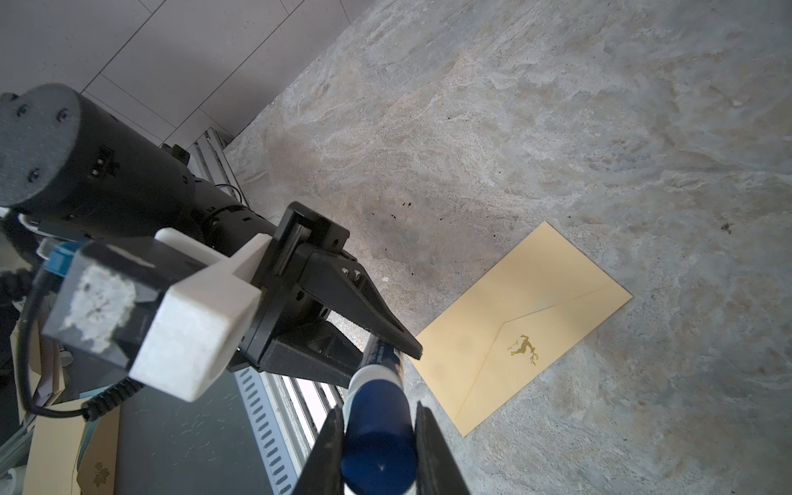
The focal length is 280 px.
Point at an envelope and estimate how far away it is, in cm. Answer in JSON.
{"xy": [545, 296], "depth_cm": 30.5}
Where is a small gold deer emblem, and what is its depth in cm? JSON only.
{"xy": [526, 346], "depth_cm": 30.2}
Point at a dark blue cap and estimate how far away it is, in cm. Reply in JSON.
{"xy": [380, 459], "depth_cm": 8.0}
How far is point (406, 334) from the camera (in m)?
0.170
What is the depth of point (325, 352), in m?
0.158
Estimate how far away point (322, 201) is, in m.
0.442
